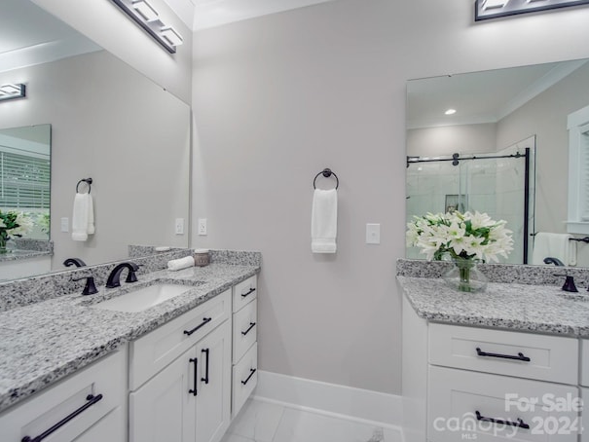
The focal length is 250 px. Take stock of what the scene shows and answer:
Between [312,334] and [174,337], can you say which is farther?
[312,334]

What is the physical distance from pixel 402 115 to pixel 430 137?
0.21 metres

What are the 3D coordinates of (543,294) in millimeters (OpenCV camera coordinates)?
(1190, 350, 1179)

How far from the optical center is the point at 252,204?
67.8 inches

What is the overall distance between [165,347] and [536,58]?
7.40 ft

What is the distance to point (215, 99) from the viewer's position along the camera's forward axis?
1.80m

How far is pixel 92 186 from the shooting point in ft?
4.06

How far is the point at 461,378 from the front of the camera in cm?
94

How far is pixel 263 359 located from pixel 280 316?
1.09 feet

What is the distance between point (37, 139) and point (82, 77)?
1.20ft

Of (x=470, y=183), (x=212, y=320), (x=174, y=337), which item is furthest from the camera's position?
(x=470, y=183)

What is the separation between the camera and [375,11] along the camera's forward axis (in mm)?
1484

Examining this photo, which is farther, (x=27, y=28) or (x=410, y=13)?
(x=410, y=13)

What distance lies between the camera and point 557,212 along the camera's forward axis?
132 cm

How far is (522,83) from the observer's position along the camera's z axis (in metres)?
1.35

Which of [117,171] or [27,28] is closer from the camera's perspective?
[27,28]

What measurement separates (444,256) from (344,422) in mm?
1185

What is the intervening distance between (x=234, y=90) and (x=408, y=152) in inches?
50.1

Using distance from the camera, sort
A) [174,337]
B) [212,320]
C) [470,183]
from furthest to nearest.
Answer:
1. [470,183]
2. [212,320]
3. [174,337]

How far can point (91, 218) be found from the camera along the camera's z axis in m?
1.23

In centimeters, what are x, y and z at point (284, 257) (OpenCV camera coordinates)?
(-7, 25, 167)

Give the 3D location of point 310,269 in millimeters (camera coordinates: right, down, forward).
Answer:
(103, 317, 1624)

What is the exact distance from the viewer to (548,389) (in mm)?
877
